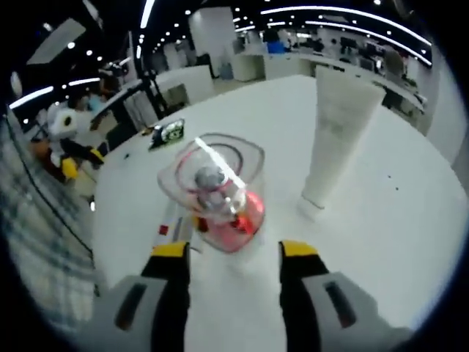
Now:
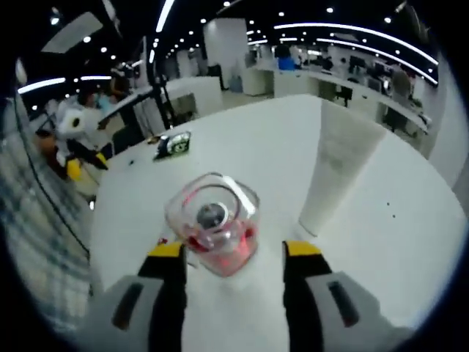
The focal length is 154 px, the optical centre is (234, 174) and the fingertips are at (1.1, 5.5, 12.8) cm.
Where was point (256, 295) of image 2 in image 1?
[263, 283]
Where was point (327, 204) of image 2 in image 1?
[329, 173]
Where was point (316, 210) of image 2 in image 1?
[318, 182]
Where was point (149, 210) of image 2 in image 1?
[148, 202]
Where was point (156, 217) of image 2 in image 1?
[155, 208]
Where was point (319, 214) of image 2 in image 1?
[323, 185]
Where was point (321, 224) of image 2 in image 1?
[325, 195]
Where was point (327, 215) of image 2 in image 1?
[331, 185]
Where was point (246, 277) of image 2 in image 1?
[253, 262]
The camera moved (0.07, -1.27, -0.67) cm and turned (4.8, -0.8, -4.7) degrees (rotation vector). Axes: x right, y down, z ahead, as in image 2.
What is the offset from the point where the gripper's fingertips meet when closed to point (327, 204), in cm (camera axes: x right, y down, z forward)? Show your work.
Same point in image 1: (329, 173)
Lens distortion: too large to triangulate
Depth ≈ 13.4 cm
Right of the camera ≈ 9.4 cm
Down from the camera ≈ 3.0 cm
From the fingertips = (right, down, depth) - fingertips = (9.4, 3.0, 13.4) - (1.1, 5.5, 12.8) = (8.3, -2.5, 0.6) cm
Between the fingers? no
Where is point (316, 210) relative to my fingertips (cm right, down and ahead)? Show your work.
Same point in image 1: (318, 182)
Lens distortion: too large to triangulate
Depth ≈ 15.1 cm
Right of the camera ≈ 9.1 cm
Down from the camera ≈ 4.0 cm
From the fingertips = (right, down, depth) - fingertips = (9.1, 4.0, 15.1) - (1.1, 5.5, 12.8) = (8.0, -1.5, 2.3) cm
Between the fingers? no
